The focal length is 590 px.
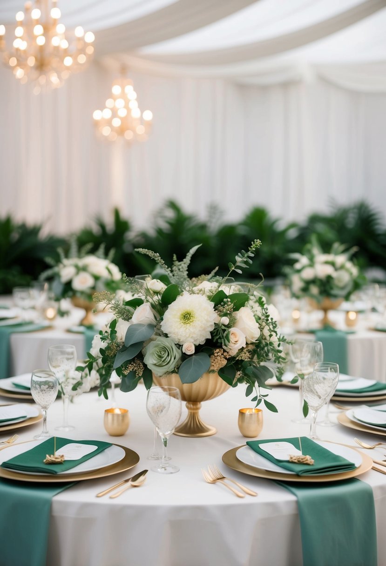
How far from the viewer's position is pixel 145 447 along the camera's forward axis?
1.64 meters

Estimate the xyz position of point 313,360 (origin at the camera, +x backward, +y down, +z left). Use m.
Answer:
(-1.94, 0.25, -0.39)

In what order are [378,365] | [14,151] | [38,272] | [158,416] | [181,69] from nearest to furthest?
[158,416] < [378,365] < [38,272] < [14,151] < [181,69]

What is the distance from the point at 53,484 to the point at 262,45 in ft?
25.6

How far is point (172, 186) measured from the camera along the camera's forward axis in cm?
1063

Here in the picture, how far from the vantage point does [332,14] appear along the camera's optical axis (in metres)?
7.02

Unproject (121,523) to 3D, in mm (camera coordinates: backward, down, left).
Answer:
(-1263, 510, 152)

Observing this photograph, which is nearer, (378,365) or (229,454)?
(229,454)

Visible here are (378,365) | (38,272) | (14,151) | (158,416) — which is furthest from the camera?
(14,151)

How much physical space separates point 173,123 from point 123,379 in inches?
371

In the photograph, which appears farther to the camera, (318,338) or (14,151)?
(14,151)

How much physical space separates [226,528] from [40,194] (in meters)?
8.01

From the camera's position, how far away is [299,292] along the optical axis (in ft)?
12.0

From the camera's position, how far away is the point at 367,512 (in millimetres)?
1342

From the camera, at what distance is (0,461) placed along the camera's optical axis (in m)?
1.48

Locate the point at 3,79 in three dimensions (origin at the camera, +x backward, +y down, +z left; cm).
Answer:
(-813, -278, 258)

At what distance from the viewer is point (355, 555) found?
1334mm

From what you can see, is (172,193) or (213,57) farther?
(172,193)

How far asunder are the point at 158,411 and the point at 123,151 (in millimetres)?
9412

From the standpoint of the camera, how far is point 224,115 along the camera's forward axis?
1061cm

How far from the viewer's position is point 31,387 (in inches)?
63.1

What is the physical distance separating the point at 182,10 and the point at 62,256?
4.66 metres

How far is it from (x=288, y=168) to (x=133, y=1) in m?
4.35
